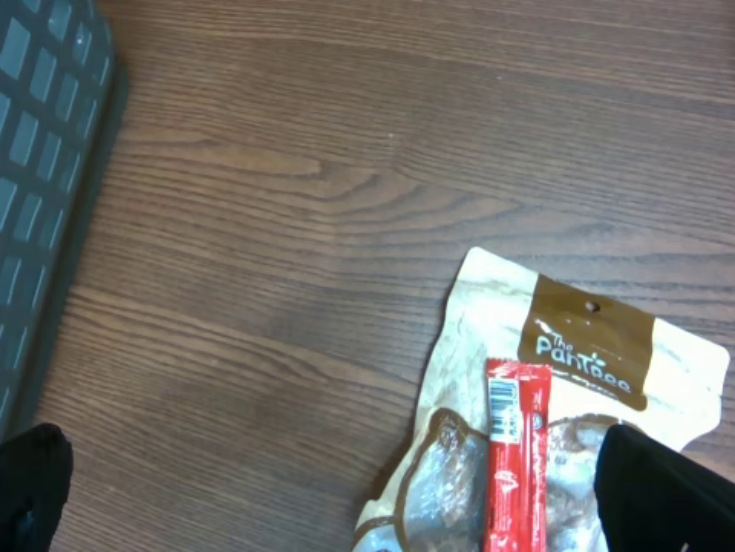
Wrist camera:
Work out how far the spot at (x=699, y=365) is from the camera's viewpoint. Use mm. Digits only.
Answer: 293
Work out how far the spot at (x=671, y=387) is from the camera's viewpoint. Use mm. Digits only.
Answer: 285
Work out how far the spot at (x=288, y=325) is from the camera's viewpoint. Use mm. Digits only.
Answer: 315
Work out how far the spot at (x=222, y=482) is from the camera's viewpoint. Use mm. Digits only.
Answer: 298
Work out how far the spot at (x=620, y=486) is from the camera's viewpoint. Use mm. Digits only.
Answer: 84
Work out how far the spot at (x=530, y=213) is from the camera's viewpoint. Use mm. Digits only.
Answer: 321
